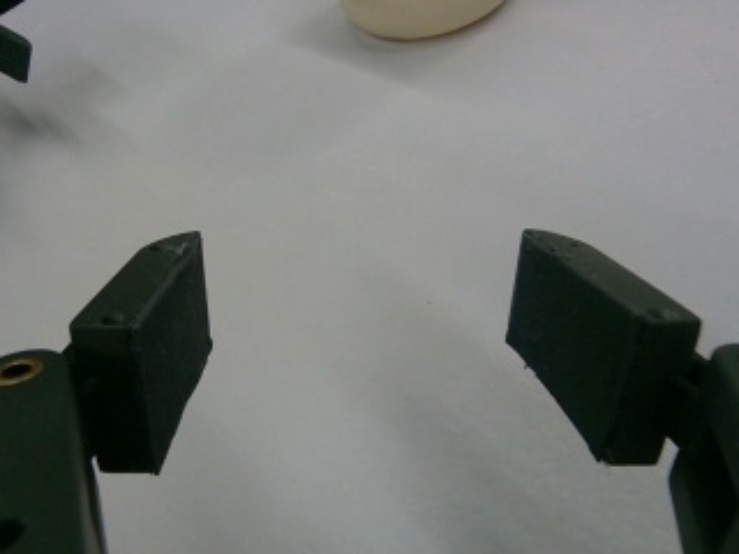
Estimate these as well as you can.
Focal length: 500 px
From the camera, the spot at <26, 125> is more distant than the spot at <243, 372> by five inches.
Of the two, the spot at <218, 40> and the spot at <596, 266>, the farther is the spot at <218, 40>.
Going straight from the spot at <26, 125> to the spot at <596, 266> covers fifteen inches.
The estimated depth of the spot at <125, 31> from the camera is fifteen inches.
